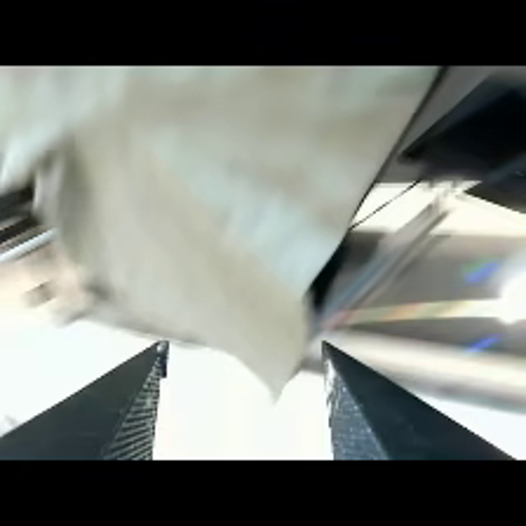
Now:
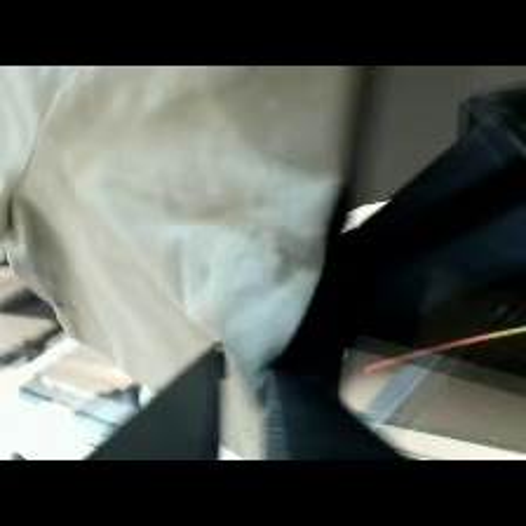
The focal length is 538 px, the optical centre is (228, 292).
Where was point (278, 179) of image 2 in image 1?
[334, 148]
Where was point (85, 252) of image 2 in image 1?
[124, 182]
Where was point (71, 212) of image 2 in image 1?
[123, 147]
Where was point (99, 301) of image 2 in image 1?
[121, 226]
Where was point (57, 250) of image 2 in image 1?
[89, 177]
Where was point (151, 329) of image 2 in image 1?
[171, 252]
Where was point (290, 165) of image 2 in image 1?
[345, 140]
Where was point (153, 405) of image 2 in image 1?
on the gripper
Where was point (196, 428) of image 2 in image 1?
on the gripper
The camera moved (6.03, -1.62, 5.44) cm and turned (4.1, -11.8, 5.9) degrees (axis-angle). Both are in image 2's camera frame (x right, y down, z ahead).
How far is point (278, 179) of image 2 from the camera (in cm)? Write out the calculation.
Same point in image 1: (334, 148)
Lens distortion: small
Corrected for the turn = (334, 148) rotated by (-4.1, 11.8, -5.9) degrees = (438, 165)
Parallax in x = 438 − 278 = 160 px
Pixels from centre = 438 − 228 = 210 px
Depth = (focal length × move right − pixels from centre × move ahead) / parallax = (538 × 6.03 − 210 × 5.44) / 160 = (3244.14 − 1142.4) / 160 = 2101.74 / 160 = 13.1 cm
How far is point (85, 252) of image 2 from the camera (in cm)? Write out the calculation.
Same point in image 1: (124, 182)
Lens distortion: small
Corrected for the turn = (124, 182) rotated by (-4.1, 11.8, -5.9) degrees = (228, 229)
Parallax in x = 228 − 85 = 143 px
Pixels from centre = 228 − 228 = 0 px
Depth = (focal length × move right − pixels from centre × move ahead) / parallax = (538 × 6.03 − 0 × 5.44) / 143 = (3244.14 − 0) / 143 = 3244.14 / 143 = 22.7 cm
